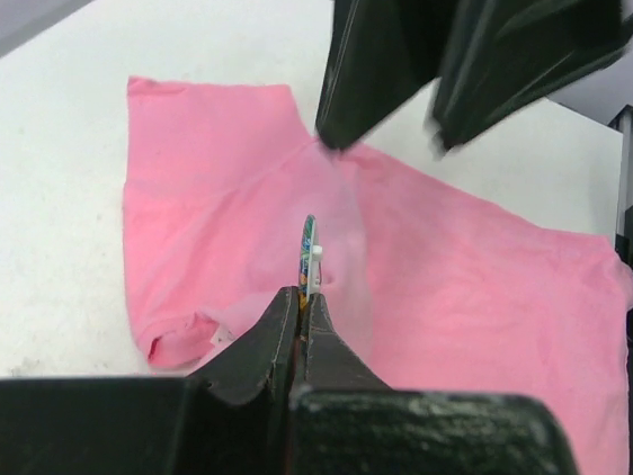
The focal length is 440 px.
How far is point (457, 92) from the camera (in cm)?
12.2
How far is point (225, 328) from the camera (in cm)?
36.2
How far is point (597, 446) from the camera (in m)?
0.37
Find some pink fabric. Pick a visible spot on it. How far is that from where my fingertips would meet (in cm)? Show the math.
Where the fingertips would meet: pixel (301, 302), depth ≈ 14.9 cm
Pink fabric: pixel (480, 299), depth ≈ 42.6 cm
Ahead = object depth - fingertip depth = 42.6 - 14.9 = 27.7 cm
Right of the fingertips ≈ 16.3 cm
Down from the fingertips ≈ 3.0 cm
Straight-line distance = √(ahead² + right² + down²) = √(27.7² + 16.3² + 3.0²) = 32.3 cm
